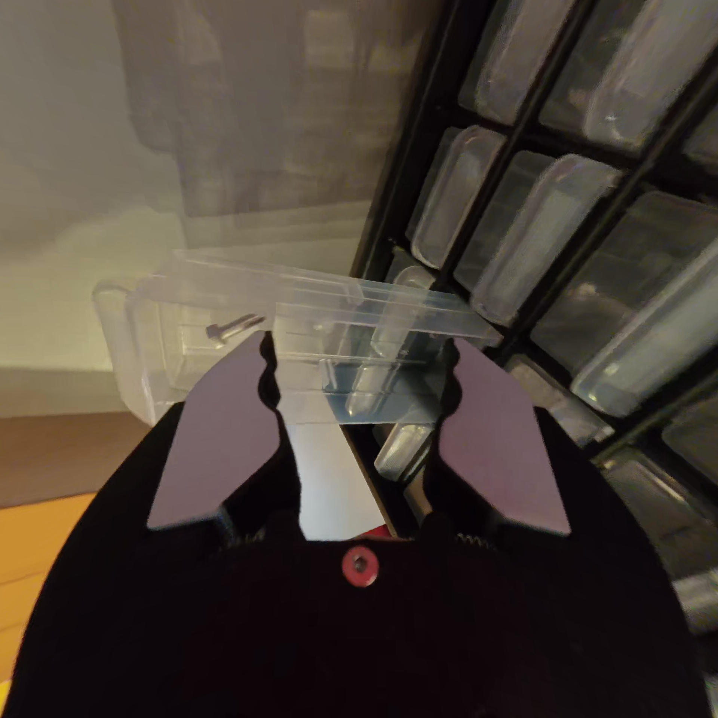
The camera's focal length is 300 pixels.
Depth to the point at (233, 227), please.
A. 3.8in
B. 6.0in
B
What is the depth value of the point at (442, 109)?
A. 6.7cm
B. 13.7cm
B
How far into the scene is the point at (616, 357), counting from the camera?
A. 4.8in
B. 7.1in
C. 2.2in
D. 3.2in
D
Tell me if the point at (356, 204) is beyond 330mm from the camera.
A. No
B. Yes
A
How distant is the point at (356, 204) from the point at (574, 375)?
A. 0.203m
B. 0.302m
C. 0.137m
C
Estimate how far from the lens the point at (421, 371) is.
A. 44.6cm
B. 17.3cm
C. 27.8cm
B
